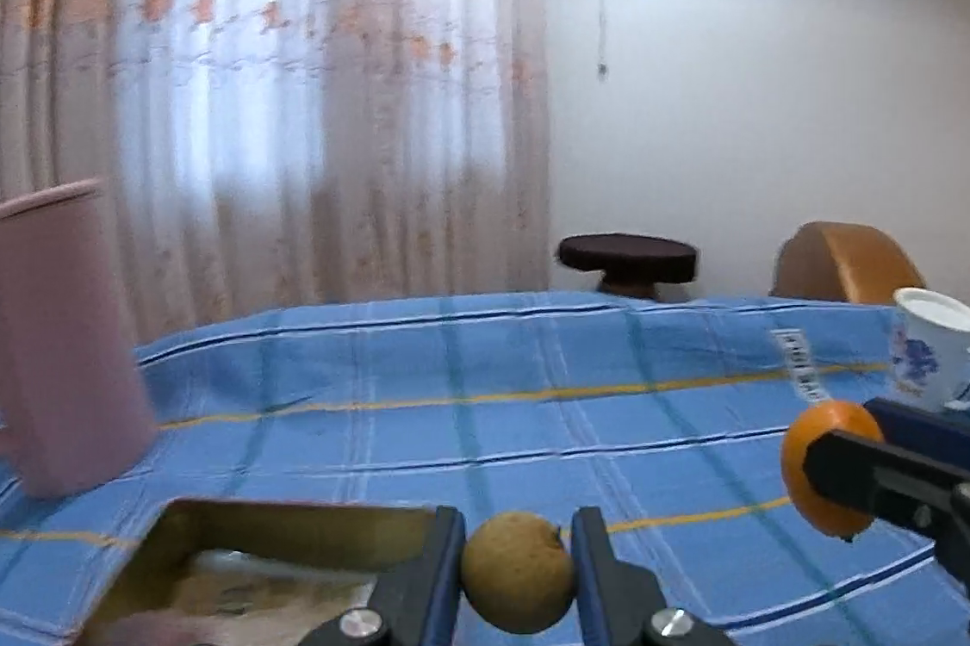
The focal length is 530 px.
[request] With the blue checked cloth @ (654, 413) as the fixed target, is the brownish round fruit @ (515, 565) moved down or up in the image?
[reply] Up
[request] width of the brownish round fruit @ (515, 565) less than 0.05 m?
[reply] Yes
[request] Left or right: in which direction does the blue checked cloth @ (654, 413) need to move to be horizontally centred, with the camera kept still?
[reply] Left
